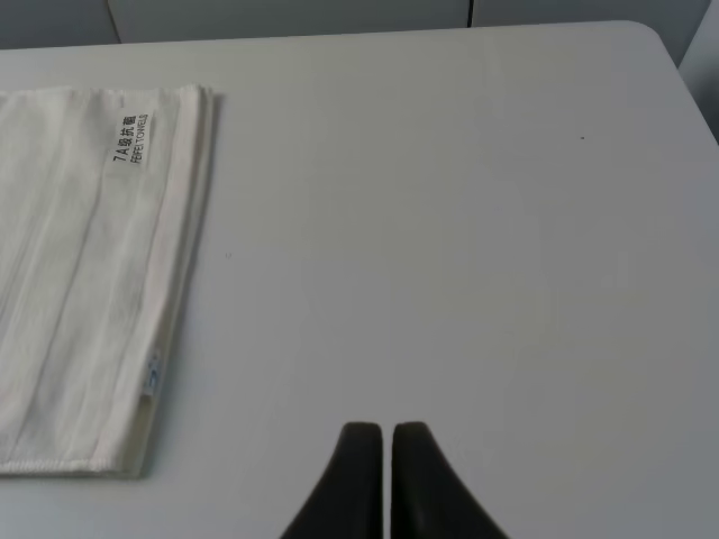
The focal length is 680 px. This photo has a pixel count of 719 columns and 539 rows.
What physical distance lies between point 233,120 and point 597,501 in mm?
375

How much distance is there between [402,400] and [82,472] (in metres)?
0.18

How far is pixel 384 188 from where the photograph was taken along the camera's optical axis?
1.628ft

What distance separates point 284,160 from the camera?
0.51 m

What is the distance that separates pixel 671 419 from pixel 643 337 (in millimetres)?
54

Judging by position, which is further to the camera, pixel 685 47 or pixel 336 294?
pixel 685 47

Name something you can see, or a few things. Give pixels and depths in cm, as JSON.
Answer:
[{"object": "towel", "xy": [84, 281], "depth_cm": 44.6}]

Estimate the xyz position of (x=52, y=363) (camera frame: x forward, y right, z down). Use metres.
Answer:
(0.409, -0.183, 0.054)

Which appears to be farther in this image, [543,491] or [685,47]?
[685,47]

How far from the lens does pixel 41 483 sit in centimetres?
36.7

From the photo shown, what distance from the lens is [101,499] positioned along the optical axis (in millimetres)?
363

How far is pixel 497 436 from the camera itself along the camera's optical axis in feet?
1.25

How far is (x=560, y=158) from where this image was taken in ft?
1.68

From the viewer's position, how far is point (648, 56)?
0.59 m

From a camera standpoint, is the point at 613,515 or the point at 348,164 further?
the point at 348,164

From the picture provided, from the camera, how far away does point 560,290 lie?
0.44 m

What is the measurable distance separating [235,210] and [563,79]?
29.5cm

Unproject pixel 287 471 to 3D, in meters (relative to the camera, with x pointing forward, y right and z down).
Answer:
(0.371, -0.040, 0.107)
